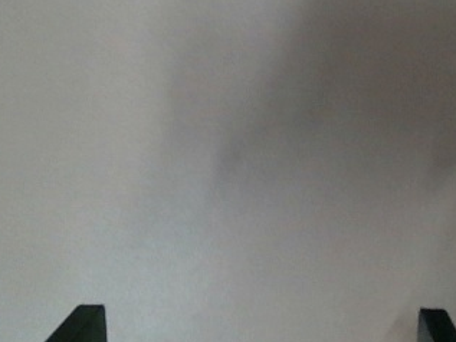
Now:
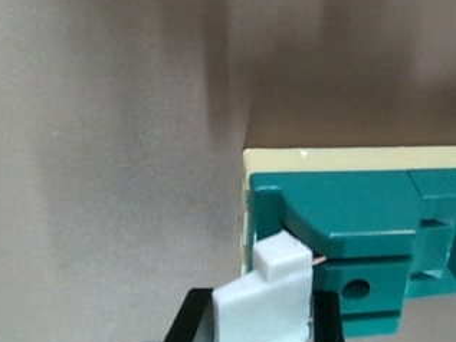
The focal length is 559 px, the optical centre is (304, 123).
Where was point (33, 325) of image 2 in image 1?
out of view
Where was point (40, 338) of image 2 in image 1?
out of view
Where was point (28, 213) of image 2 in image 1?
out of view
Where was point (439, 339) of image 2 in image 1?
out of view
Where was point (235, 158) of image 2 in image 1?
out of view
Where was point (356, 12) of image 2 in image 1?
out of view
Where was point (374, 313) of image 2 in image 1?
out of view
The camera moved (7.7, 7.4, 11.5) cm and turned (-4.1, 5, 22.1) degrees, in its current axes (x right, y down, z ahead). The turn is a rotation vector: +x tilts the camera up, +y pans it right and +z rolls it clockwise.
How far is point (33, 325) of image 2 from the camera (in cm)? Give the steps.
Match in image 1: out of view, so can't triangulate
Depth by eye ≈ 20.4 cm
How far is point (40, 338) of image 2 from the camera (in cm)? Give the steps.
Match in image 1: out of view, so can't triangulate
Depth by eye ≈ 20.8 cm
